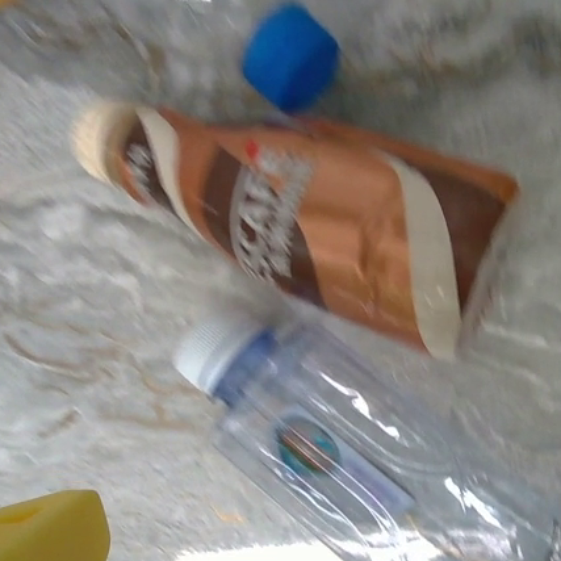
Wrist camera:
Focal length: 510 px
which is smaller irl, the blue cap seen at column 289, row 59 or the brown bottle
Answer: The blue cap.
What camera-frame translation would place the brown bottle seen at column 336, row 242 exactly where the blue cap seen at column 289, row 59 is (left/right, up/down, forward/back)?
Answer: Left 1.6 centimetres, up 6.1 centimetres, forward 2.3 centimetres.
